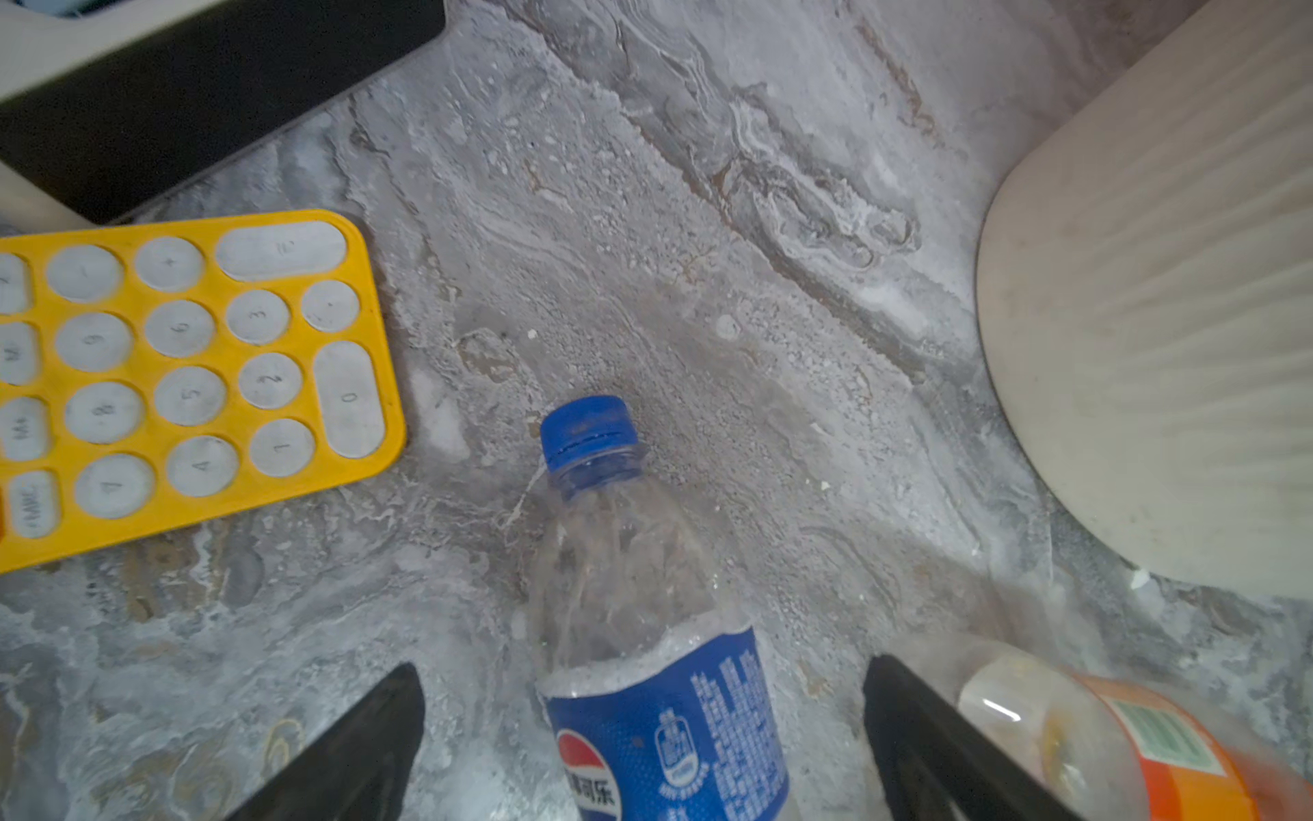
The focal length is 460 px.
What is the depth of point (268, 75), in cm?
14.7
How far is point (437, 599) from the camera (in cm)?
14.8
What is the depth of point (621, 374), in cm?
17.4
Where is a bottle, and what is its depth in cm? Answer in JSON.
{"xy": [718, 774], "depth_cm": 11.4}
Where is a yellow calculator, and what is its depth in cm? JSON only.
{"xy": [198, 380], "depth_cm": 13.3}
